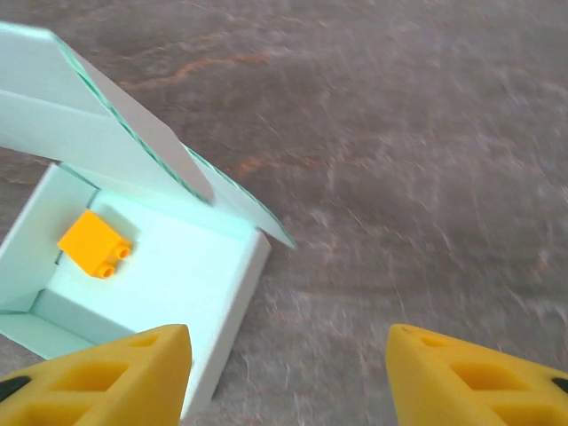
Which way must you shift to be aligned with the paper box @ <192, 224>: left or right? Left
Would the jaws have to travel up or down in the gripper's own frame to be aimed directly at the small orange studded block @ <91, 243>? Down
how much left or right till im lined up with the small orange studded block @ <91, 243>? 133 mm to the left
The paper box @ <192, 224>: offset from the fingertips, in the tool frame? 67 mm to the left, 42 mm down, 145 mm forward
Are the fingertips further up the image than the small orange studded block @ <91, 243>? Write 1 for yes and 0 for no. 0
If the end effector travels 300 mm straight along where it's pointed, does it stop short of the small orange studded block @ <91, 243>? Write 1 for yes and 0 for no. 0
